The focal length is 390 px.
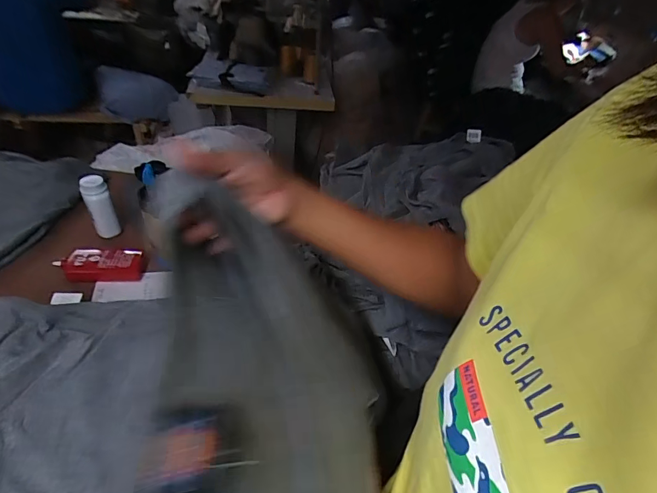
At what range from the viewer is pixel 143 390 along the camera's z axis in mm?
399

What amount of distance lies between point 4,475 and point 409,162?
681mm

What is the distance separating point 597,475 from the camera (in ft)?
0.497

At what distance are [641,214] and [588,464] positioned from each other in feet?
0.367

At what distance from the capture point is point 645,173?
0.620ft

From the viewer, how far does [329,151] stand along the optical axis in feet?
5.655

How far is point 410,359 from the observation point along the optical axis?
560 mm

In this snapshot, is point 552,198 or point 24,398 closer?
point 552,198

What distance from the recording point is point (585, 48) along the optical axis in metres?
2.053

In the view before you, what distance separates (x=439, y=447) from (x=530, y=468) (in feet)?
0.211

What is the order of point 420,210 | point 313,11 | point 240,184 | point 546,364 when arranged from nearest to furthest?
1. point 546,364
2. point 240,184
3. point 420,210
4. point 313,11

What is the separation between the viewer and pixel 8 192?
26.37 inches

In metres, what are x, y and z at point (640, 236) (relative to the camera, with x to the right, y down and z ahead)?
(0.138, -0.004, 0.175)

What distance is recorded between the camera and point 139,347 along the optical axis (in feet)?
1.392

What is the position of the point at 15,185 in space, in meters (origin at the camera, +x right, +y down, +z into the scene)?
(-0.540, -0.105, 0.681)

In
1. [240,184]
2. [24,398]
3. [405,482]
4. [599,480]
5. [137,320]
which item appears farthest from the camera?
[137,320]

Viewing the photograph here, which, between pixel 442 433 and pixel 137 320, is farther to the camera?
pixel 137 320

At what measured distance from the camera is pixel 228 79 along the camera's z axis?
1285 mm

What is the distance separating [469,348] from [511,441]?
0.057 metres

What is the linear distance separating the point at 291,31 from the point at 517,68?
1.260 meters

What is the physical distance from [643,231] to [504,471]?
0.125 meters

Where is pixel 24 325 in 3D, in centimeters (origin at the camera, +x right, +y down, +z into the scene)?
(-32.2, 8.4, 41.8)

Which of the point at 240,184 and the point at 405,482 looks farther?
the point at 240,184
